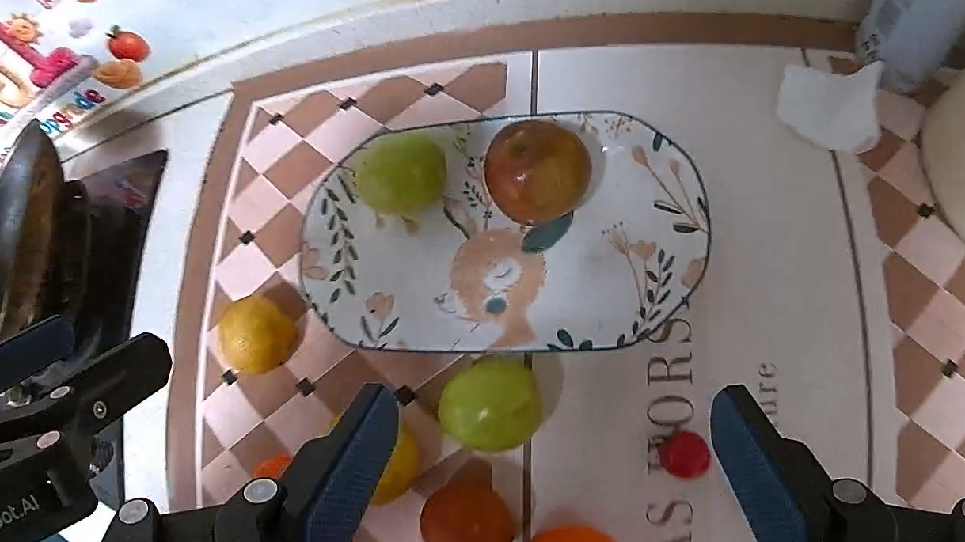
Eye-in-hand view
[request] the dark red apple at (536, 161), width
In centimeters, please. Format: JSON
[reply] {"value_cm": 6.2}
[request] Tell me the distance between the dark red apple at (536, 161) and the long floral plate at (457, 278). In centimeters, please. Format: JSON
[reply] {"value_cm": 9.8}
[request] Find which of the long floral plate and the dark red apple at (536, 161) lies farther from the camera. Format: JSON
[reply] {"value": "long floral plate"}
